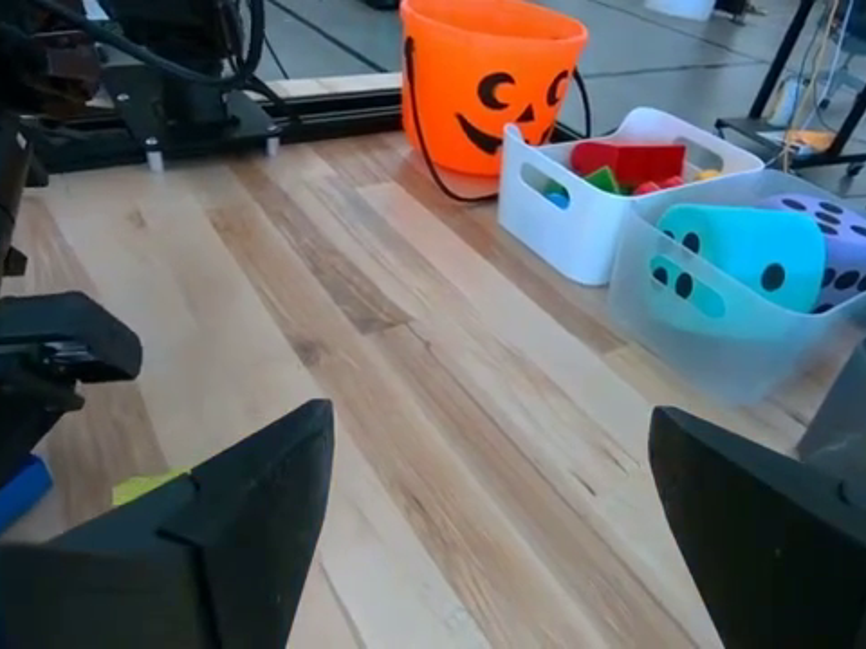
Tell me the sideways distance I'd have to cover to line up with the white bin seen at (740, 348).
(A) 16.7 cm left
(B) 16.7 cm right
B
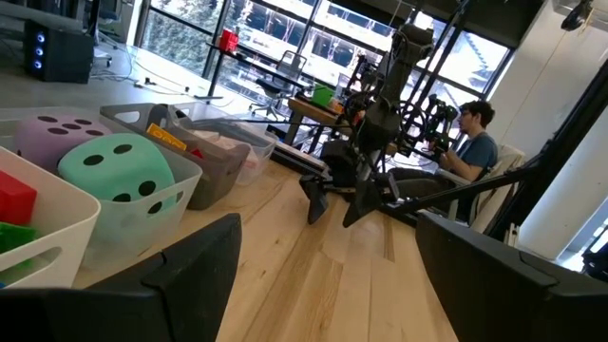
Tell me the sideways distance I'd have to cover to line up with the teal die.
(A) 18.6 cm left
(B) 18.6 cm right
A
